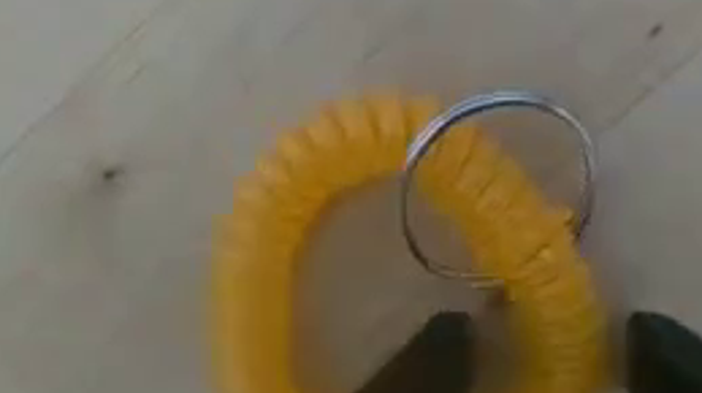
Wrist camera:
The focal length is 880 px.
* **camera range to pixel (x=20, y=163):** 130 millimeters.
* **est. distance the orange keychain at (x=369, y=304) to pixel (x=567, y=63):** 40 millimeters.
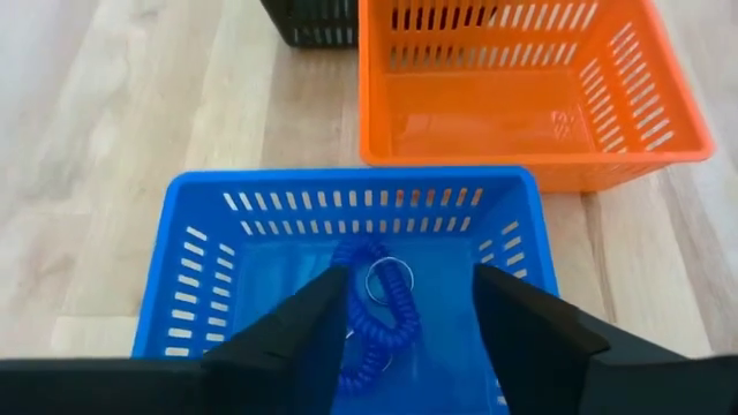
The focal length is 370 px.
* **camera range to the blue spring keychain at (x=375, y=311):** 191 millimeters.
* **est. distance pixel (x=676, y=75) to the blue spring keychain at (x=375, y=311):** 184 millimeters.
